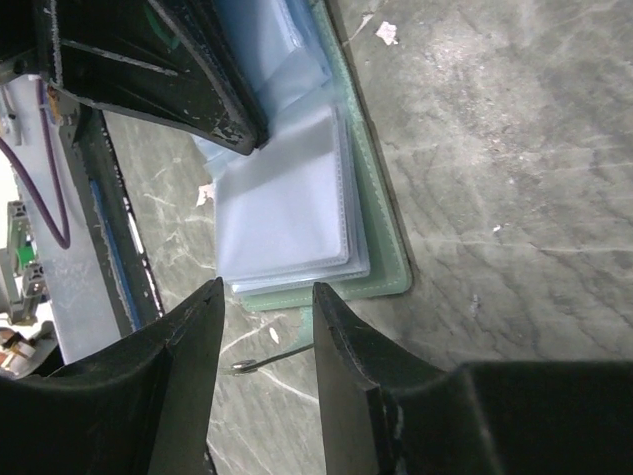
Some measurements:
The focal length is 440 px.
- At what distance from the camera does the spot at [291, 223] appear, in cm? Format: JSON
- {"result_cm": 17.2}
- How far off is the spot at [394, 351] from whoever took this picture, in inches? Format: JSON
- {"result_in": 3.4}
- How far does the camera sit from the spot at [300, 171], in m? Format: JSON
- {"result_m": 0.165}
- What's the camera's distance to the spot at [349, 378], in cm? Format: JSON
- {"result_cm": 7.0}
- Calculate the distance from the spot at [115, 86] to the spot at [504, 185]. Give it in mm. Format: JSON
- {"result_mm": 151}
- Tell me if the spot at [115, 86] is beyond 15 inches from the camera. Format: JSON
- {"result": false}
